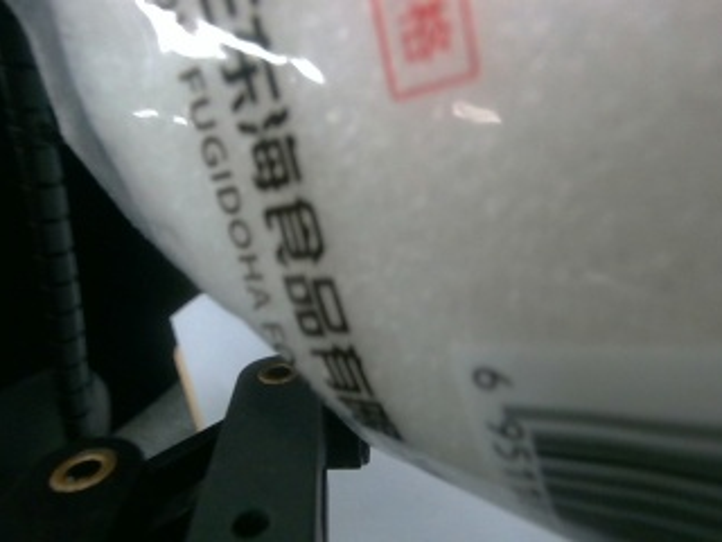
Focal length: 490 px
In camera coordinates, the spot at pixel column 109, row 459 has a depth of 7.1 centimeters.
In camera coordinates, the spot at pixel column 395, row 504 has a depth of 21.1 centimeters.
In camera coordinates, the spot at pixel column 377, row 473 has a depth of 22.6 centimeters.
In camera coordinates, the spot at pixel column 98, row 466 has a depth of 7.2 centimeters.
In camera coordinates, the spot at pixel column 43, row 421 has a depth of 25.3 centimeters.
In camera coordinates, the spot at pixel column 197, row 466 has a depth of 7.9 centimeters.
